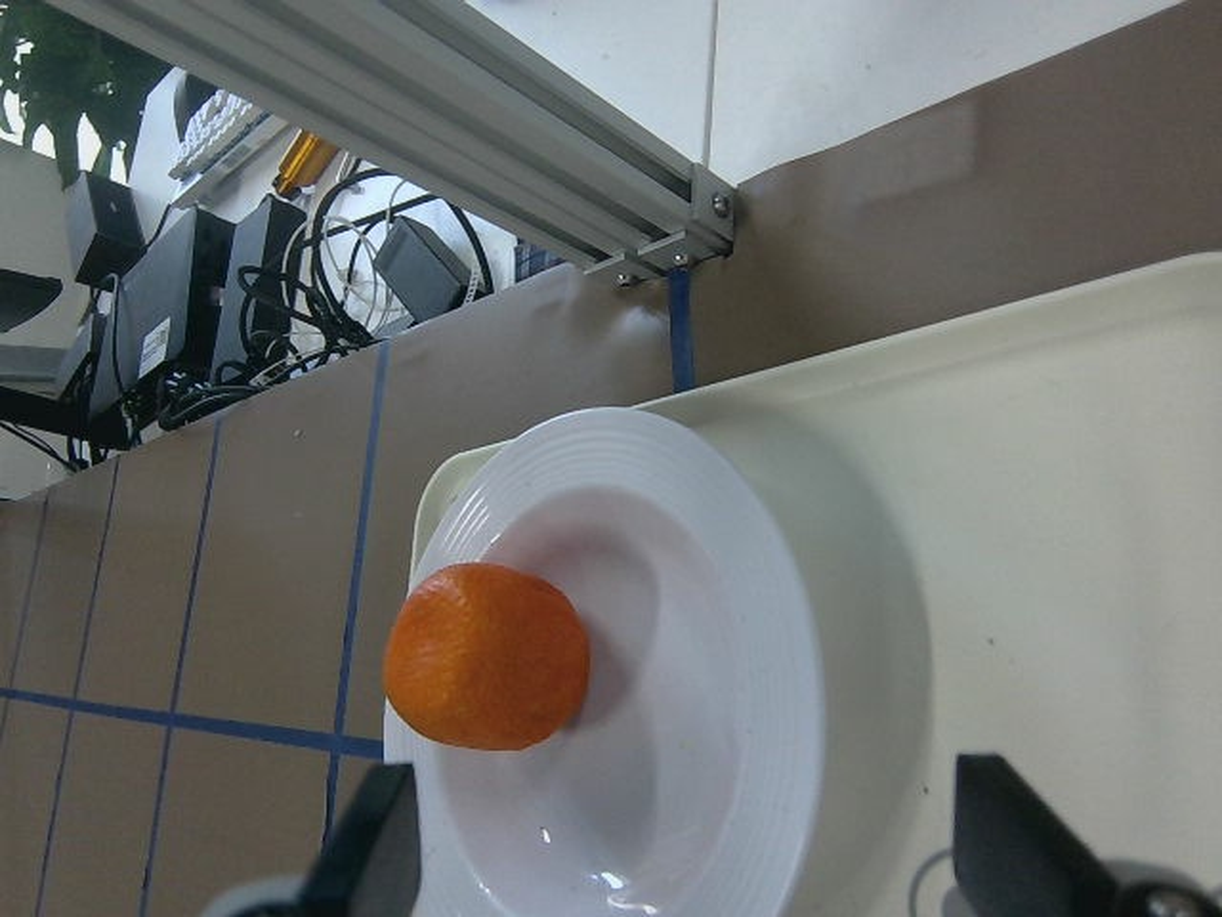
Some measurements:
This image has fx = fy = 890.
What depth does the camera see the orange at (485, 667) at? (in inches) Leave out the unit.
12.3
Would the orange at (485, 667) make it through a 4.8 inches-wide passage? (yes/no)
Yes.
